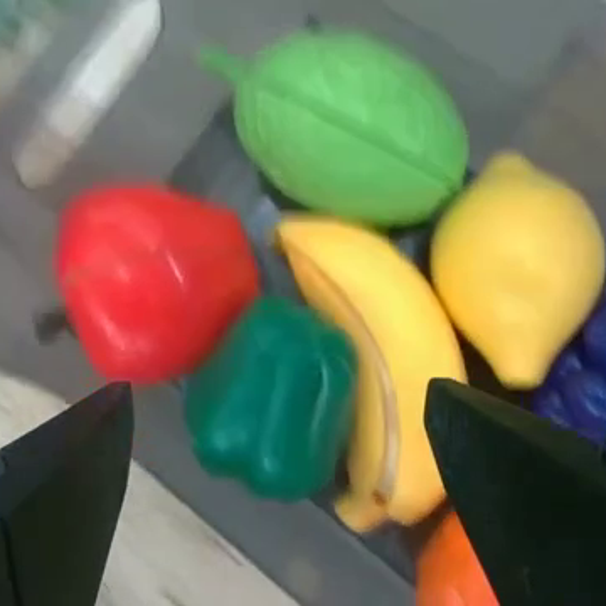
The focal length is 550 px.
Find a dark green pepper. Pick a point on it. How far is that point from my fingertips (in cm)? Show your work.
Where the fingertips would meet: pixel (282, 400), depth ≈ 10.9 cm
Dark green pepper: pixel (271, 399), depth ≈ 13.8 cm
Forward = object depth − fingertip depth = 13.8 − 10.9 = 2.9 cm
Right of the fingertips ≈ 0.0 cm
Down from the fingertips ≈ 0.5 cm
Distance = √(forward² + right² + down²) = √(2.9² + 0.0² + 0.5²) = 2.9 cm
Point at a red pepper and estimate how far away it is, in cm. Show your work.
Position in the image: (150, 280)
Opposite edges: (124, 184), (189, 370)
Apparent size = √((189 − 124)² + (370 − 184)²) = 197 px
True size ≈ 5.5 cm
Distance = focal length × true size ÷ apparent size = 550 × 5.5 ÷ 197 = 15.4 cm
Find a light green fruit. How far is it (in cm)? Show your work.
Position in the image: (350, 125)
Opposite edges: (236, 128), (467, 128)
Apparent size = 467 − 236 = 231 px
True size ≈ 6.3 cm
Distance = focal length × true size ÷ apparent size = 550 × 6.3 ÷ 231 = 15.0 cm
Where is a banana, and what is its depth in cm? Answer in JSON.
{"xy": [391, 379], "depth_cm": 14.7}
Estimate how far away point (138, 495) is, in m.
0.197
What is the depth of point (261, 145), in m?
0.154
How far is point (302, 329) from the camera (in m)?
0.143
